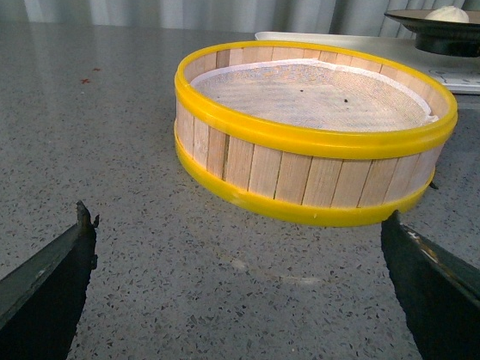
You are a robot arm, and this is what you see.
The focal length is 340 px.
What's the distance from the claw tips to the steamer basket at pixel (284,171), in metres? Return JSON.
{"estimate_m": 0.112}

